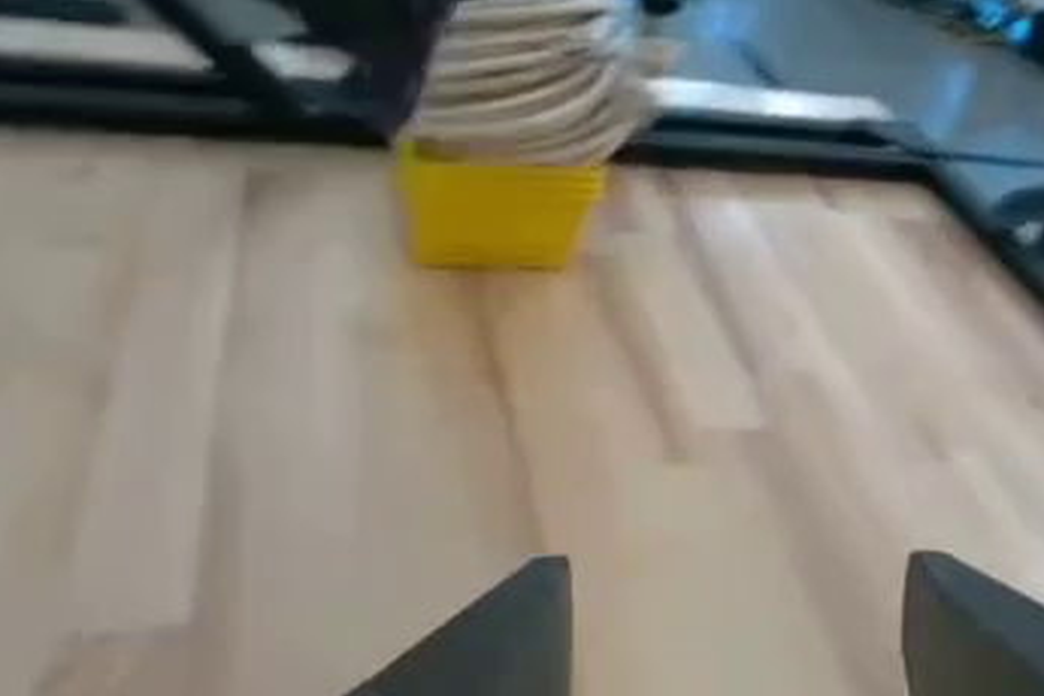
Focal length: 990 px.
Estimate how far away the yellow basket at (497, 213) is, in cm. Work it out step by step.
True span: about 10.4 cm
Edges: (406, 203), (586, 225)
Span in pixels = sqrt((586 - 406)^2 + (225 - 203)^2) = 181 px
Depth = focal length * true span / span in pixels = 990 * 10.4 / 181 = 56.9 cm
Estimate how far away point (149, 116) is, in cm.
64.8
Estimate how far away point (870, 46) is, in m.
4.188
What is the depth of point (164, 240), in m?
0.560
